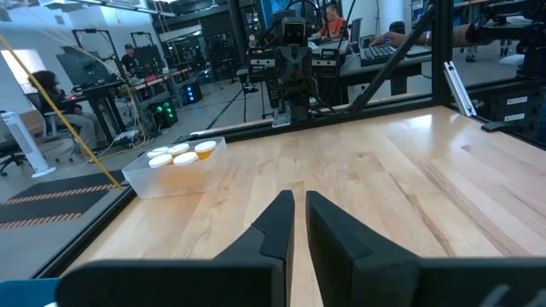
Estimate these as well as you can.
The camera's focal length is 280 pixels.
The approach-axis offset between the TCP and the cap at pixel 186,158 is 38.7 cm.
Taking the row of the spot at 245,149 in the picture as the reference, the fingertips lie below it.
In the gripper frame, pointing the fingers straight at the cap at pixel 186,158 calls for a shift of 17.7 cm left and 12.4 cm down.
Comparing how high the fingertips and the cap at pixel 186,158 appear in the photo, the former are lower.
